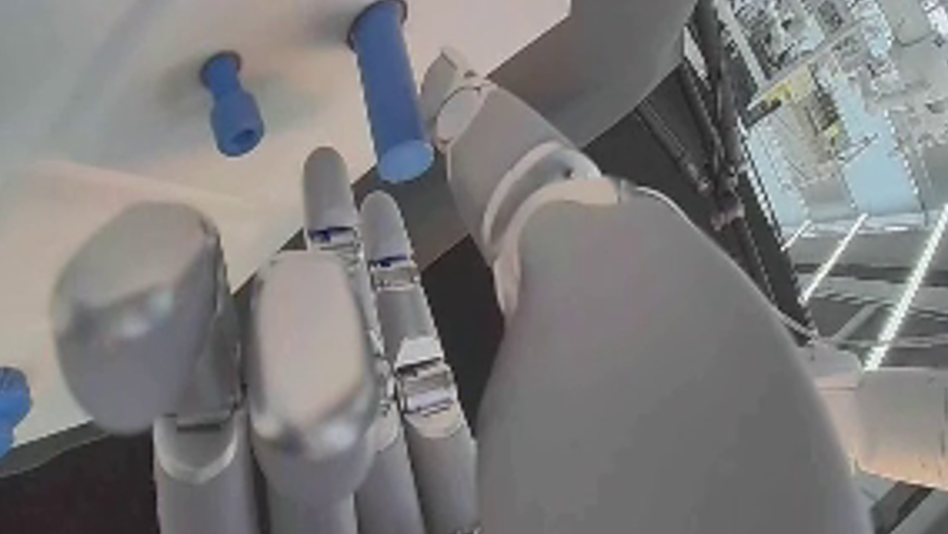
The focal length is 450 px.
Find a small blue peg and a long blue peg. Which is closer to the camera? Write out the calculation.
Small blue peg: at (231, 95), depth ≈ 10.0 cm
Long blue peg: at (388, 88), depth ≈ 12.2 cm
Depths: 10.0 < 12.2
Closer to the camera: small blue peg
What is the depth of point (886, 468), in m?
0.330
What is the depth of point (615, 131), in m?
0.669
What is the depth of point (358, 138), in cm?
20.2
